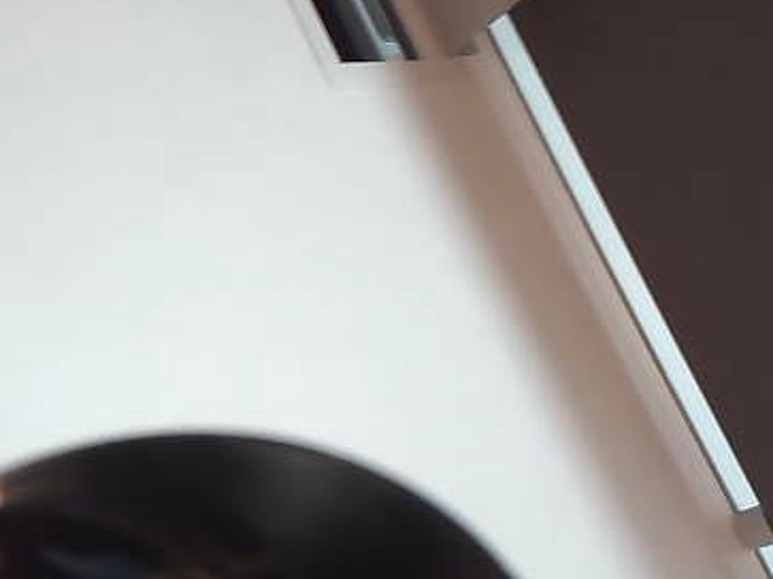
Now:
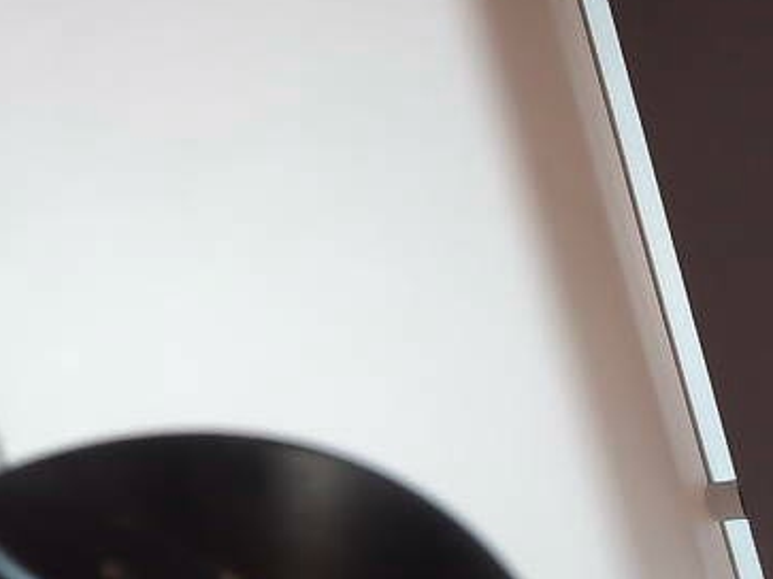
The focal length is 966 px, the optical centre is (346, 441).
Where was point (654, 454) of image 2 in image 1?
[670, 494]
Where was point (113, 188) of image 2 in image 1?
[74, 333]
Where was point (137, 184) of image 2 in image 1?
[96, 325]
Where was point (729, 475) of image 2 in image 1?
[750, 498]
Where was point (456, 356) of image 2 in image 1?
[443, 432]
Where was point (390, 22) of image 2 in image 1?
[325, 133]
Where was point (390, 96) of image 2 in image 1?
[335, 200]
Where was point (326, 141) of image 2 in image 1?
[278, 252]
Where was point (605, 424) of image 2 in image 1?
[612, 472]
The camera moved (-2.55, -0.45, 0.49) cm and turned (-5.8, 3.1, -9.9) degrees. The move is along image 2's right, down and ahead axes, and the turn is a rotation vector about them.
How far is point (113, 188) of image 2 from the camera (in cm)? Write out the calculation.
Same point in image 1: (74, 333)
Lens distortion: small
Without the rotation = (74, 333) rotated by (5.8, -3.1, 9.9) degrees = (43, 179)
Disparity in x = 43 - 113 = -70 px
Pixels from centre = 43 - 346 = -303 px
Depth = (focal length × move right - pixels from centre × move ahead) / disparity = (966 × (-2.55) - (-303) × 0.49) / (-70) = (-2463.3 - (-148.47)) / (-70) = -2314.83 / (-70) = 33.1 cm
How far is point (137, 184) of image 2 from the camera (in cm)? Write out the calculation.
Same point in image 1: (96, 325)
Lens distortion: small
Without the rotation = (96, 325) rotated by (5.8, -3.1, 9.9) degrees = (67, 174)
Disparity in x = 67 - 137 = -70 px
Pixels from centre = 67 - 346 = -279 px
Depth = (focal length × move right - pixels from centre × move ahead) / disparity = (966 × (-2.55) - (-279) × 0.49) / (-70) = (-2463.3 - (-136.71)) / (-70) = -2326.59 / (-70) = 33.2 cm
